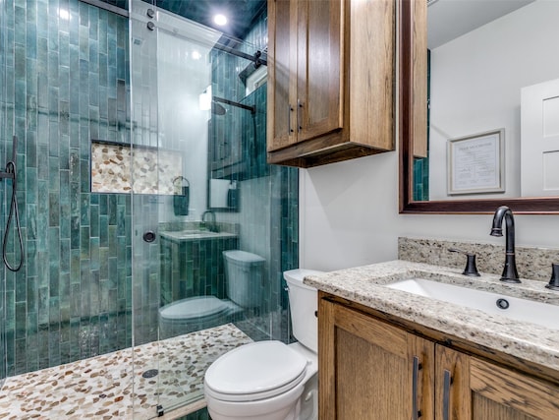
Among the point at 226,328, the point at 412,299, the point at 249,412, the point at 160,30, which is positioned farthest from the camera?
the point at 226,328

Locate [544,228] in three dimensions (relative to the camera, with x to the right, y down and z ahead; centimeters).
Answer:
(82, 6, 89)

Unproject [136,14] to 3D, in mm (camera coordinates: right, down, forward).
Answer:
(-759, -1030, 1391)

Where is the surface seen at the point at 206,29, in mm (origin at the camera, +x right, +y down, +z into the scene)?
(-462, -1138, 1686)

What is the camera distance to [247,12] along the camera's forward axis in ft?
6.93

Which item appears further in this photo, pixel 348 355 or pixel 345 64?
pixel 345 64

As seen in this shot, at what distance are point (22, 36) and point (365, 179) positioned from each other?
2.43 meters

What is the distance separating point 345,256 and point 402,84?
2.86 feet

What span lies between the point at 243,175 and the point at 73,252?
1383 mm

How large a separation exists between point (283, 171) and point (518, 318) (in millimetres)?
1399

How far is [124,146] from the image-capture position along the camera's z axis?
2115 millimetres

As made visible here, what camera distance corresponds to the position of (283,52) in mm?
1398

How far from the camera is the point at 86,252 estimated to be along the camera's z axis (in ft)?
6.43

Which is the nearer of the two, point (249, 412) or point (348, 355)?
point (348, 355)

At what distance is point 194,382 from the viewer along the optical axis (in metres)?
1.50

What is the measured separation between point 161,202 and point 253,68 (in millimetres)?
1128

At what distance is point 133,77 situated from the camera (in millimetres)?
1379

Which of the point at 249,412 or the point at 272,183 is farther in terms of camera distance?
the point at 272,183

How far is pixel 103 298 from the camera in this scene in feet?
6.60

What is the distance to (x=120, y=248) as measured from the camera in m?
2.08

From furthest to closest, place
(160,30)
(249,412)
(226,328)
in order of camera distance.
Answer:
(226,328) → (160,30) → (249,412)

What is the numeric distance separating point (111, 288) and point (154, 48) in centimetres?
172

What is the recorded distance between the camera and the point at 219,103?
67.3 inches
